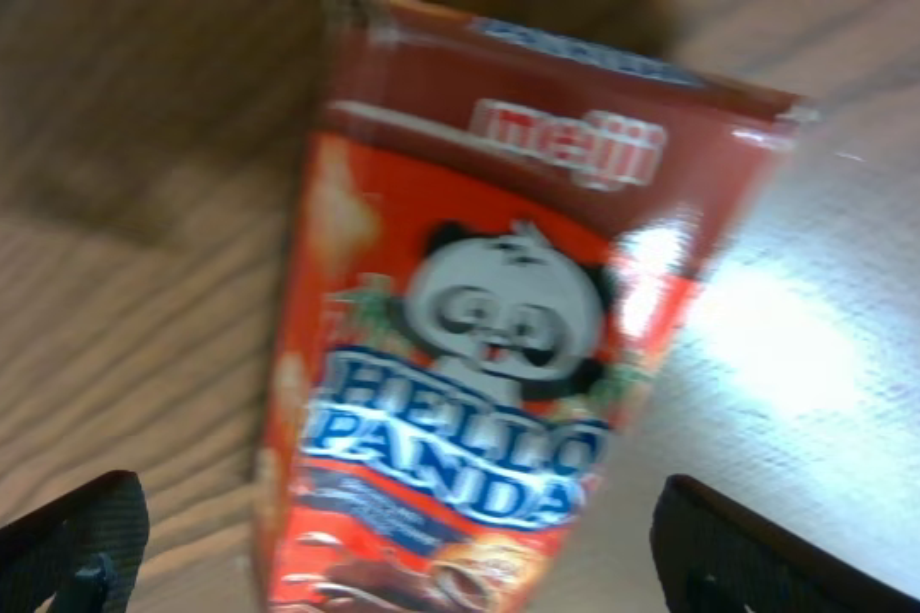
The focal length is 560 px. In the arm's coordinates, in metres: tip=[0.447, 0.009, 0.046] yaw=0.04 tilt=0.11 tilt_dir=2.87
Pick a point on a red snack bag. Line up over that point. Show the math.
Red snack bag: pixel (539, 164)
Where the gripper would land: (396, 458)
Offset right in the picture ≈ 0.020 m
Offset up in the picture ≈ 0.056 m
Picture right, in the arm's axes = (cos(yaw), sin(yaw)) = (cos(0.04), sin(0.04)) = (0.999, 0.040)
Picture up, in the arm's axes = (-sin(yaw), cos(yaw)) = (-0.040, 0.999)
Move = offset right * picture right + offset up * picture up = 0.020 * (0.999, 0.040) + 0.056 * (-0.040, 0.999) = (0.018, 0.057) m
Target = tip + move = (0.447, 0.009) + (0.018, 0.057) = (0.465, 0.066) m
Length of the move = sqrt(0.018^2 + 0.057^2) = 0.060 m
Lined up to begin with (within 0.02 m)? 0.060 >= 0.02, so no
